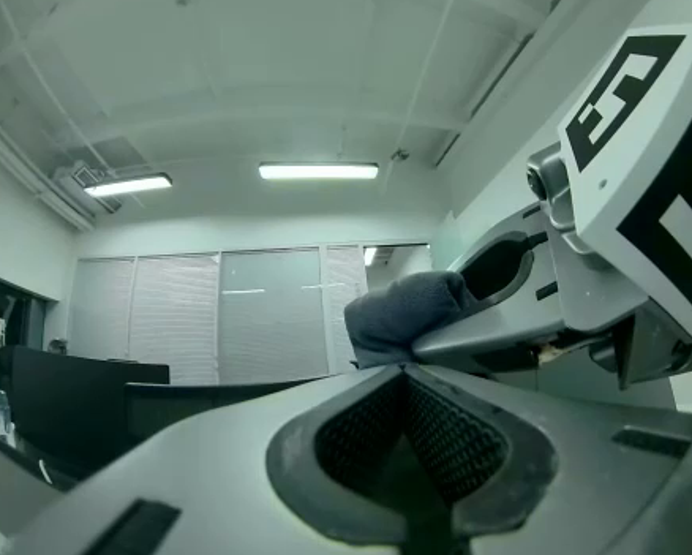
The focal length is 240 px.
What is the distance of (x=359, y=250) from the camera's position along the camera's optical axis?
9.390 feet

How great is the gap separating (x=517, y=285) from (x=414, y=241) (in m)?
2.975

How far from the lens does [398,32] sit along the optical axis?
1.414 m

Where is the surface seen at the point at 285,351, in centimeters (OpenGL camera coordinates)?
(-64.3, -77.4, -250.5)

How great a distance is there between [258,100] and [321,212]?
146.8 centimetres

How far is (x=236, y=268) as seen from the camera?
2.718 meters

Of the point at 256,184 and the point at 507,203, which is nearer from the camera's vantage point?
the point at 507,203

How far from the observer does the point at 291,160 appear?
302.3 centimetres

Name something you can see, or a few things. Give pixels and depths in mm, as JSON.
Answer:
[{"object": "cloth", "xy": [411, 313], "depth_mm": 133}]

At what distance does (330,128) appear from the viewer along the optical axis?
102.15 inches

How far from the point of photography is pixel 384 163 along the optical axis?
3.048 m

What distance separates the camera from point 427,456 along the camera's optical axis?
84 mm

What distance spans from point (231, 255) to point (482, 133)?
3.287 metres

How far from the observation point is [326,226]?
2910 millimetres

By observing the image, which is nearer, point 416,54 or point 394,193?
point 416,54

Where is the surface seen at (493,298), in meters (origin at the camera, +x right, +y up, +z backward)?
(0.074, -0.012, -0.106)

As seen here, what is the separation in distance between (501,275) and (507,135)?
261.8cm

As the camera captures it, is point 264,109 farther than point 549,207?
Yes
